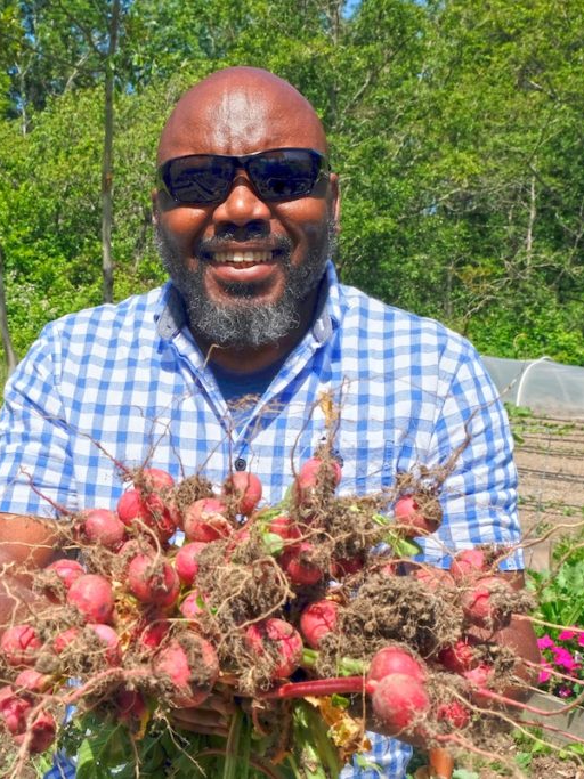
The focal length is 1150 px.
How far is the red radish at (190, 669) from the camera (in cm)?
132.4
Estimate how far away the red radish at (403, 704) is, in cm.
128.0
